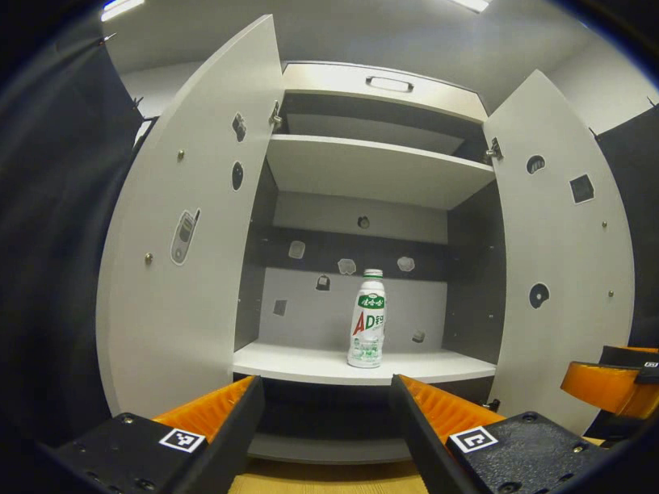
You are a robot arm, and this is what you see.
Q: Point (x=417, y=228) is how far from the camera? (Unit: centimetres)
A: About 69.4 cm.
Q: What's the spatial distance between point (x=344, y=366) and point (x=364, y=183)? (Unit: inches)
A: About 18.3 in.
